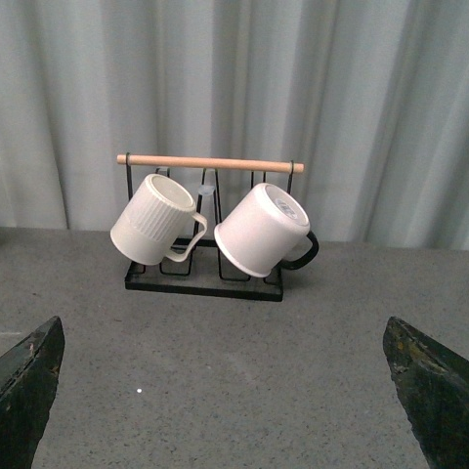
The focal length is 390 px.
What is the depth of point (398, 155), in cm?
64.0
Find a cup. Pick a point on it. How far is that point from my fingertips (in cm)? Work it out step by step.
Where the fingertips would meet: at (215, 326), depth ≈ 10.0 cm
Cup: at (146, 232), depth ≈ 48.8 cm
Ahead = object depth - fingertip depth = 48.8 - 10.0 = 38.8 cm
Right of the fingertips ≈ -5.6 cm
Down from the fingertips ≈ -3.1 cm
Total distance = sqrt(ahead^2 + right^2 + down^2) = sqrt(38.8^2 + (-5.6)^2 + (-3.1)^2) = 39.3 cm
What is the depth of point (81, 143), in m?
0.638
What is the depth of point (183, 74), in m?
0.578
